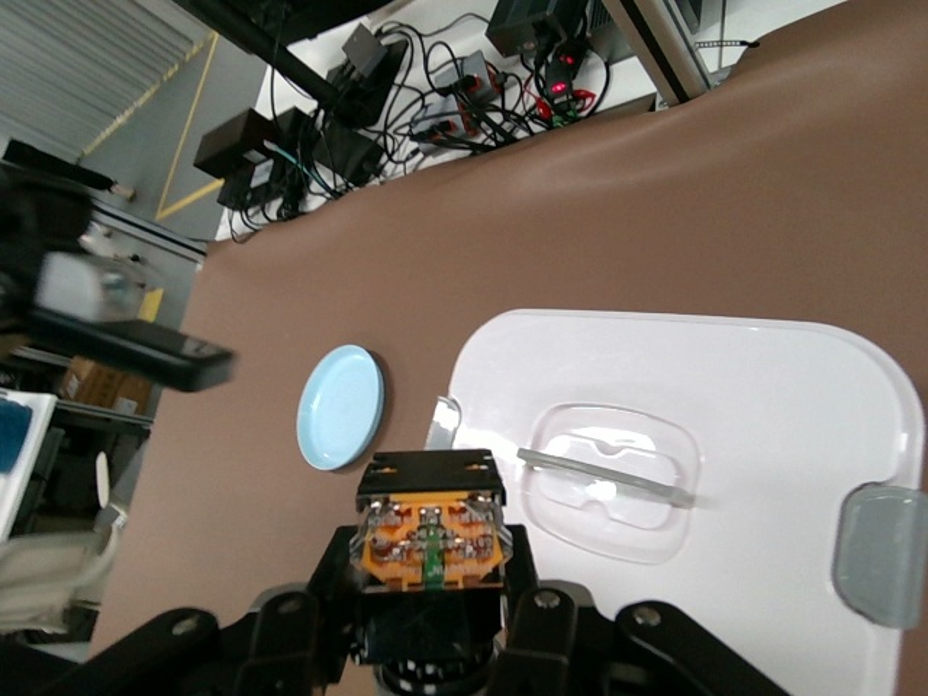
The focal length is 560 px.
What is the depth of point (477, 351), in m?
0.478
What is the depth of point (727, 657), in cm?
9.6
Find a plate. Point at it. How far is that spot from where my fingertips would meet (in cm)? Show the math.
Where the fingertips would meet: at (430, 554), depth ≈ 16.4 cm
Plate: at (340, 412), depth ≈ 80.8 cm
Ahead = object depth - fingertip depth = 80.8 - 16.4 = 64.4 cm
Right of the fingertips ≈ -17.2 cm
Down from the fingertips ≈ 3.0 cm
Total distance = sqrt(ahead^2 + right^2 + down^2) = sqrt(64.4^2 + (-17.2)^2 + 3.0^2) = 66.7 cm
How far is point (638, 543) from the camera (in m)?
0.351
